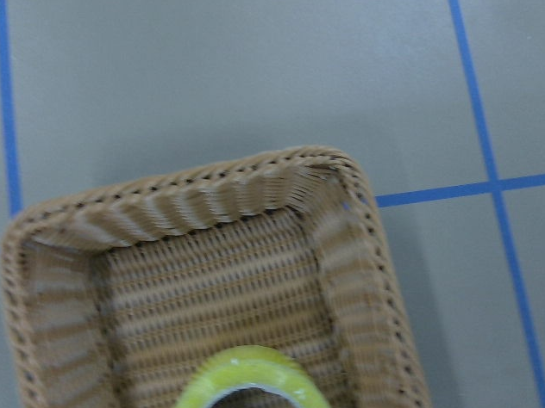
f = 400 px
Operator: What distance is the surface at (400, 325) from the camera at (centimeters)? Roughly is fine. Say it as you would aloud.
Robot: twenty-six centimetres
Operator: how far is it the surface at (434, 387) to the surface at (400, 325)
Answer in centimeters. Roughly is fine. Say it as you would aloud.
Robot: ten centimetres
Operator: Find the depth of the surface at (434, 387). Answer in centimeters. Roughly is fine. Say it as you would aloud.
Robot: thirty-two centimetres
Operator: camera to the surface at (466, 95) distance pls
Answer in centimeters. Roughly is fine. Say it as you would aloud.
Robot: thirty-six centimetres
Operator: At what distance from the camera does the surface at (538, 97) appear (centimeters)? Roughly is fine. Say it as you would aloud.
Robot: thirty-seven centimetres
